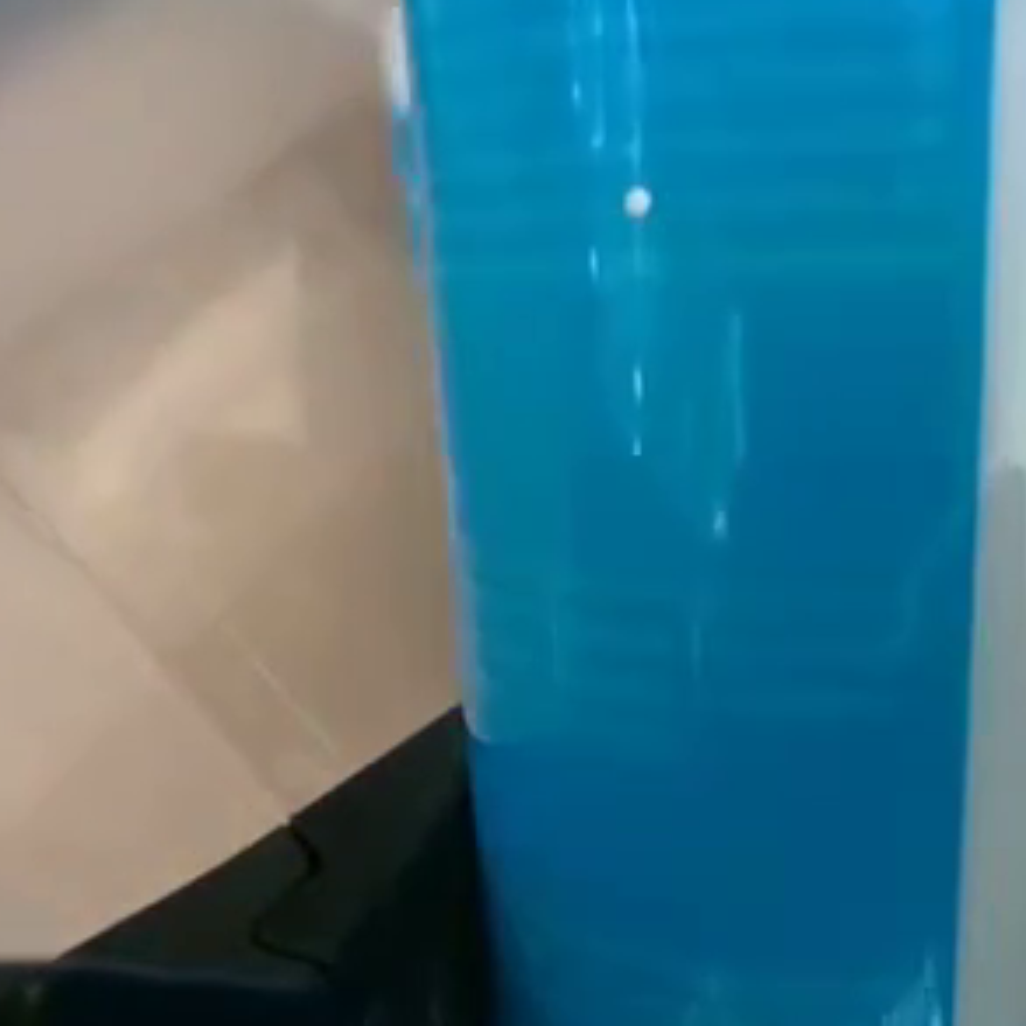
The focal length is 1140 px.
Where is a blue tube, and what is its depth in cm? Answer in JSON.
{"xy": [705, 54], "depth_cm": 6.0}
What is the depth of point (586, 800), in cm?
7.1
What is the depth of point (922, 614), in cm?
6.5
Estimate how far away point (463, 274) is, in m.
0.07
